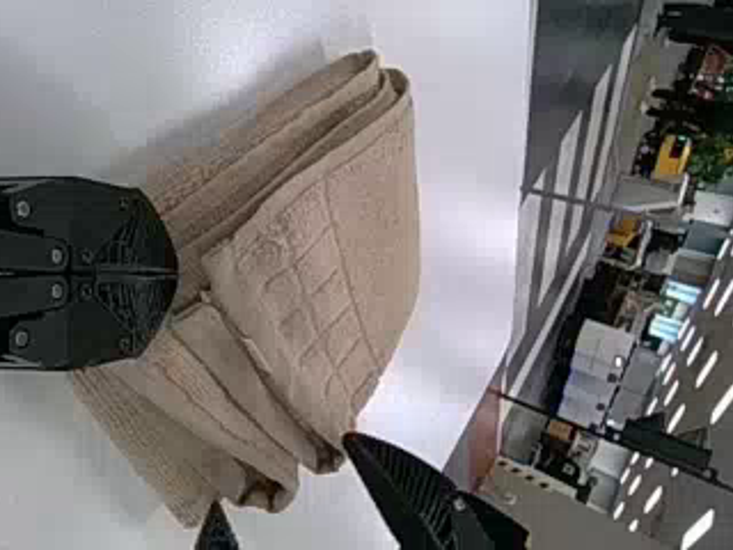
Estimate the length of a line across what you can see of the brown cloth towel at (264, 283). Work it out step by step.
True span ≈ 24.4 cm
Endpoints: (174, 515), (353, 56)
Span in pixels = √((353 - 174)² + (515 - 56)²) = 493 px
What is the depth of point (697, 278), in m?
7.262
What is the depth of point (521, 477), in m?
5.149
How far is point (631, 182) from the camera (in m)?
6.973
